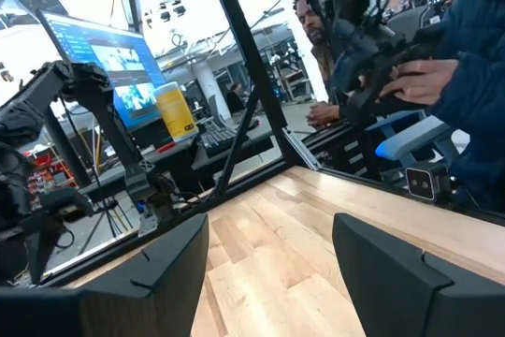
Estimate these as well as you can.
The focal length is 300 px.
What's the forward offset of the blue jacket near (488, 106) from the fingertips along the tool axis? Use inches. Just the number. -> 11.7
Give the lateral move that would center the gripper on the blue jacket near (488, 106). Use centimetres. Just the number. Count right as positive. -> 30.4
